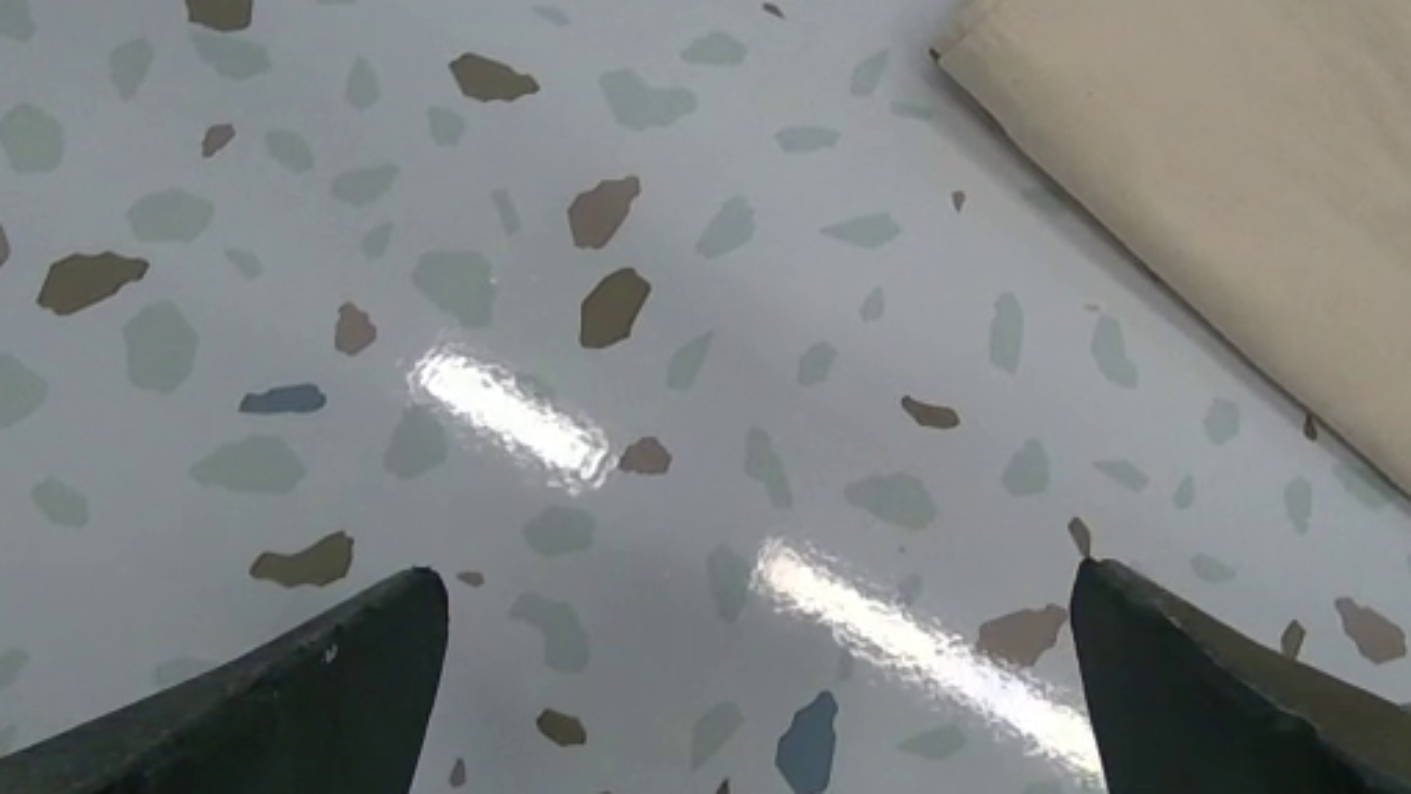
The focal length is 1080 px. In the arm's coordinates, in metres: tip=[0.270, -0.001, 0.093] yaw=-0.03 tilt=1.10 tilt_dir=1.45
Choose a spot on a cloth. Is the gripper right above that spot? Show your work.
Cloth: pixel (1334, 15)
Spot straight below the gripper: (704, 622)
Error right in the image: about 0.148 m
Error up in the image: about 0.145 m
Image right, in the arm's axes = (cos(yaw), sin(yaw)) = (cos(-0.03), sin(-0.03)) = (1.000, -0.030)
Image up, in the arm's axes = (-sin(yaw), cos(yaw)) = (0.030, 1.000)
Move = error right * image right + error up * image up = 0.148 * (1.000, -0.030) + 0.145 * (0.030, 1.000) = (0.152, 0.141) m
Goal = tip + move = (0.270, -0.001) + (0.152, 0.141) = (0.422, 0.140) m
Distance to move = sqrt(0.152^2 + 0.141^2) = 0.207 m
Lined up (within 0.02 m)? 0.207 >= 0.02, so no
